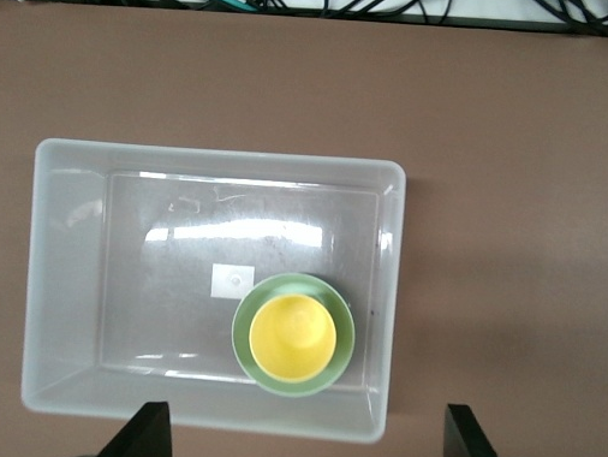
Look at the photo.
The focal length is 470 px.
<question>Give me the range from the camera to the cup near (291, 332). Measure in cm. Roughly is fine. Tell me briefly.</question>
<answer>43 centimetres, roughly.</answer>
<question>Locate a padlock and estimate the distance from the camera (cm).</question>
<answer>I can't see the padlock here.</answer>
